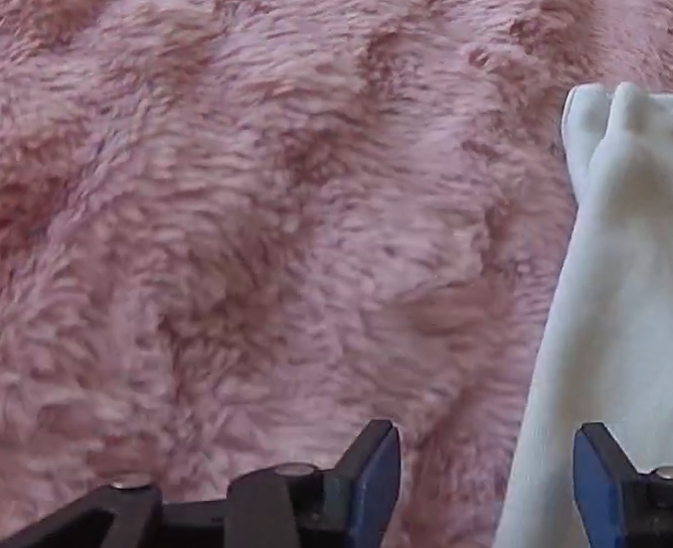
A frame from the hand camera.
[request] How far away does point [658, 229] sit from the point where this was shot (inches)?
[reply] 10 in
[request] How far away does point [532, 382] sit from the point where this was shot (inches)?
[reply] 8 in
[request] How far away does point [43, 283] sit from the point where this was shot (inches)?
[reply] 8 in
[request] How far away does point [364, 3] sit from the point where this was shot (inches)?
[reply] 13 in
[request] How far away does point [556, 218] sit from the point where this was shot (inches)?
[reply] 10 in
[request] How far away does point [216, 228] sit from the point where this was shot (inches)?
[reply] 9 in
